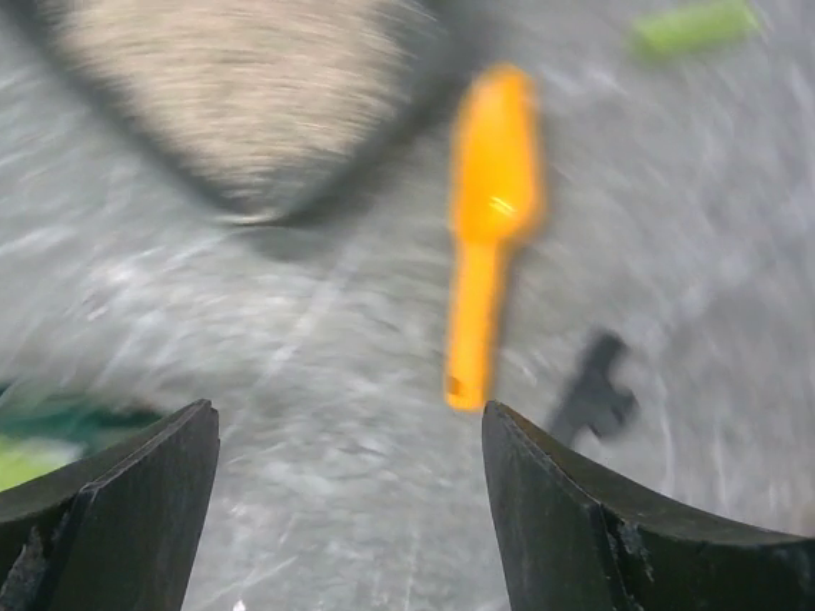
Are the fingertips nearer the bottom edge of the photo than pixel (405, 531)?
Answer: No.
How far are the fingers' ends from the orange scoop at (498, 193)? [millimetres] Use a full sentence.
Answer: The separation between the fingertips and the orange scoop at (498, 193) measures 264 mm.
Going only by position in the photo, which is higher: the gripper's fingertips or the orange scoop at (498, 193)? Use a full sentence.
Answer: The orange scoop at (498, 193) is higher in the photo.
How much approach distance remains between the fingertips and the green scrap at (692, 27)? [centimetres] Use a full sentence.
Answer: In the gripper's forward direction, the gap from the tips to the green scrap at (692, 27) measures 34.2 cm.
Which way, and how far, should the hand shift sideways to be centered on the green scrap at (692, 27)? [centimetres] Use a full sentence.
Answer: The left/right gap between the gripper fingers and the green scrap at (692, 27) measures 23.2 cm to the right.
